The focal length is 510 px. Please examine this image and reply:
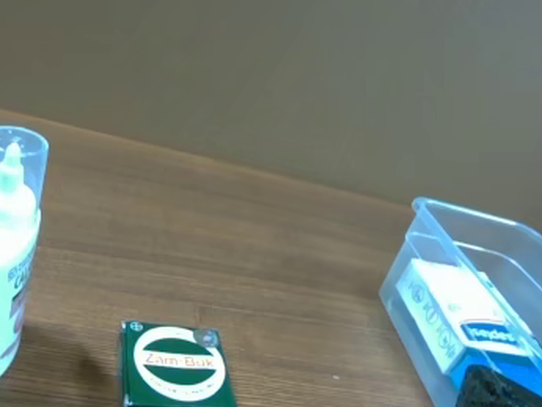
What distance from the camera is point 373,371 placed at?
0.394 m

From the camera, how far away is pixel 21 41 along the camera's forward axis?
52.9 centimetres

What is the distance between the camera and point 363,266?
53.2 centimetres

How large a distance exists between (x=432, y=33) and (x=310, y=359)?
410mm

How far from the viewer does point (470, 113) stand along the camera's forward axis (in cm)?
66.3

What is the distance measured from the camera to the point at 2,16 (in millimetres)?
514

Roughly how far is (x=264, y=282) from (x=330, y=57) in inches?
11.43

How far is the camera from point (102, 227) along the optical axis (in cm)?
42.8

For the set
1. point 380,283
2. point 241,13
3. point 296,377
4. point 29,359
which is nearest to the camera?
point 29,359

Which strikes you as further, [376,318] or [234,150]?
[234,150]

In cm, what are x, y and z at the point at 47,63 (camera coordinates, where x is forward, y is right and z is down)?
(54.7, -24.9, -15.6)

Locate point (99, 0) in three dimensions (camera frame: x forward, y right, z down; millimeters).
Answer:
(524, -182, -214)

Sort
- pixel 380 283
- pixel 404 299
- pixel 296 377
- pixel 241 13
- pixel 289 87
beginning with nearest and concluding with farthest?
1. pixel 296 377
2. pixel 404 299
3. pixel 380 283
4. pixel 241 13
5. pixel 289 87

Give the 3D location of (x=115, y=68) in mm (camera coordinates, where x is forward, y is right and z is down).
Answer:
(562, -176, -152)

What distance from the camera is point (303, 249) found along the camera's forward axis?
20.42 inches

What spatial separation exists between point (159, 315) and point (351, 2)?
1.319ft

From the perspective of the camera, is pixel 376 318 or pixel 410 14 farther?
pixel 410 14

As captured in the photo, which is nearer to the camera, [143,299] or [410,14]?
[143,299]

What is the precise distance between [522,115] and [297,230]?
0.342 metres

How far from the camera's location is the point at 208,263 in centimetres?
44.0

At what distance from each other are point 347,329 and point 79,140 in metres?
0.352

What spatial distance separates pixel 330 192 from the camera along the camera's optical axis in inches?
26.30

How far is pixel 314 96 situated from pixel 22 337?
0.434 meters
